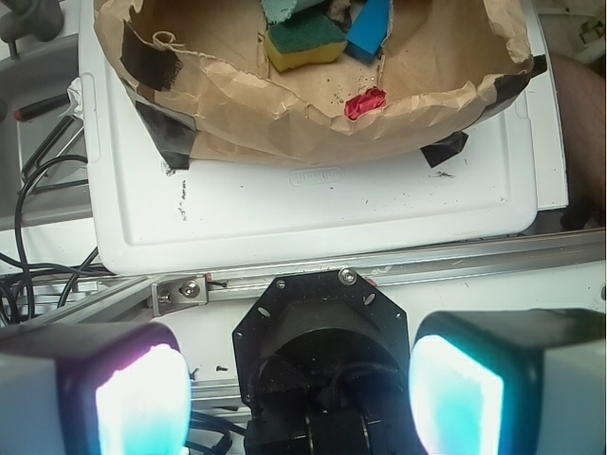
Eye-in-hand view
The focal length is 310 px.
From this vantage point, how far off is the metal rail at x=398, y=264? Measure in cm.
About 29.0 cm from the camera.
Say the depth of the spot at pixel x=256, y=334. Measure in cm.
About 28.8 cm.
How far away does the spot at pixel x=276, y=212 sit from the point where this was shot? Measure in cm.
Somewhere near 29.4 cm.
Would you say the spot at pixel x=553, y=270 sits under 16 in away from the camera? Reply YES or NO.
YES.
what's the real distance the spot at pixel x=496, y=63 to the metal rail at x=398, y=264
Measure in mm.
Roughly 175 mm in a straight line.
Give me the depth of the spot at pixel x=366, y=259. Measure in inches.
About 11.4 in.
